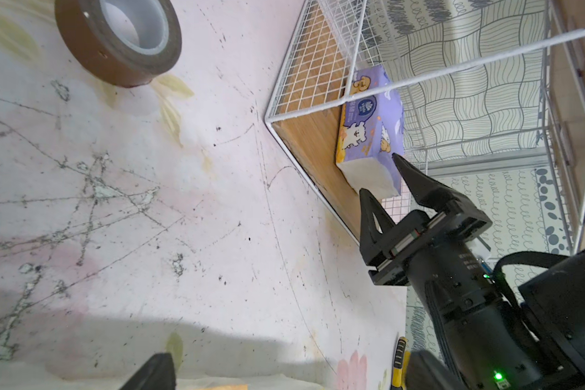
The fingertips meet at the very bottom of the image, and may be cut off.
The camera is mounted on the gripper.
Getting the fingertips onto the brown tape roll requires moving 85 mm left, 83 mm up and 111 mm forward.
